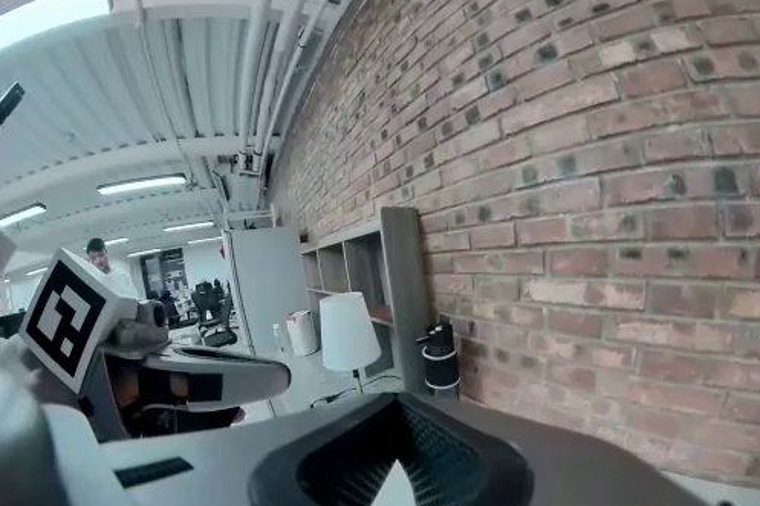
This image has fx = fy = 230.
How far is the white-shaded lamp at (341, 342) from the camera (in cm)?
58.2
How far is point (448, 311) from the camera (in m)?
0.642
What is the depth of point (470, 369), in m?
0.612
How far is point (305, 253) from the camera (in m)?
1.182
